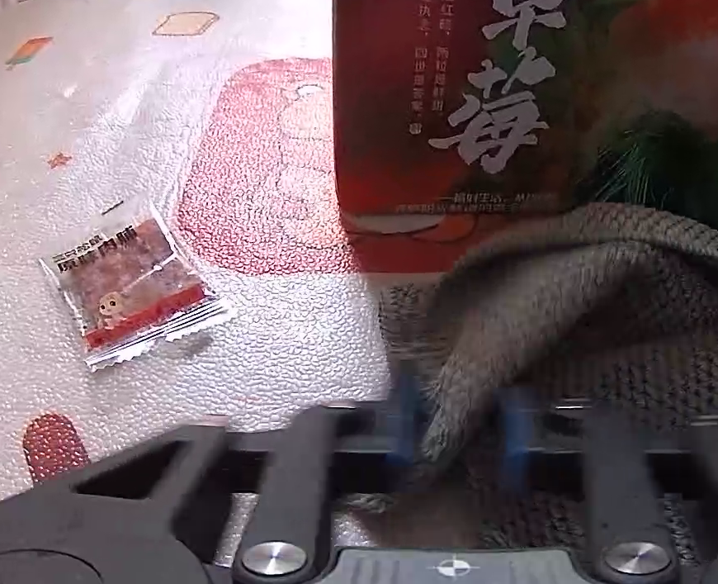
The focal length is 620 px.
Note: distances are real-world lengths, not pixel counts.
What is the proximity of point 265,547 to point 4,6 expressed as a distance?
0.561m

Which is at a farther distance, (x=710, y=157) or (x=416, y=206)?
(x=416, y=206)

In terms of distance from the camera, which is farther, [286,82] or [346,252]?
[286,82]

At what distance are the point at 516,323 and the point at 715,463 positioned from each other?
6.9 centimetres

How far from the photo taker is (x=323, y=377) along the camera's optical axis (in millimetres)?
184

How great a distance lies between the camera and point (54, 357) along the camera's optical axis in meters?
0.186

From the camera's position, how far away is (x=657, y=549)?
0.060m

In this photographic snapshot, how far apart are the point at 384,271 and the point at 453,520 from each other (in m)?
0.098

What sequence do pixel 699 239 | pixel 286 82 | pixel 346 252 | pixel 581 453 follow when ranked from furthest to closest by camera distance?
pixel 286 82 > pixel 346 252 > pixel 699 239 > pixel 581 453

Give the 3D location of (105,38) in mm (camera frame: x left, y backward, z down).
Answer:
(178, -368, -164)

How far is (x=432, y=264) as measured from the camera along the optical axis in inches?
8.58

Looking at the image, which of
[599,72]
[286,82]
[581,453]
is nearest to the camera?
[581,453]

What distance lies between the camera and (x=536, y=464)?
9.3cm

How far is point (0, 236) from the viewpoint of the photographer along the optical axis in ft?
0.740

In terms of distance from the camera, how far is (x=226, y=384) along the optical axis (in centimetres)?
18.2

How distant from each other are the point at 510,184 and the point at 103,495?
18.4 cm

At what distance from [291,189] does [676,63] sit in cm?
15.7

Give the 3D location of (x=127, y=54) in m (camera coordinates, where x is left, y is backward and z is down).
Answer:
(0.149, -0.345, -0.141)

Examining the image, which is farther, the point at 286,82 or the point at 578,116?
the point at 286,82

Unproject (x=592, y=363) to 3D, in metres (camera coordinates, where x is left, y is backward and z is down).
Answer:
(-0.056, -0.143, 0.018)

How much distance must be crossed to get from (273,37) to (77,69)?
12.6 centimetres

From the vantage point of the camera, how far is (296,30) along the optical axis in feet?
1.206

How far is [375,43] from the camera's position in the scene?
7.23 inches
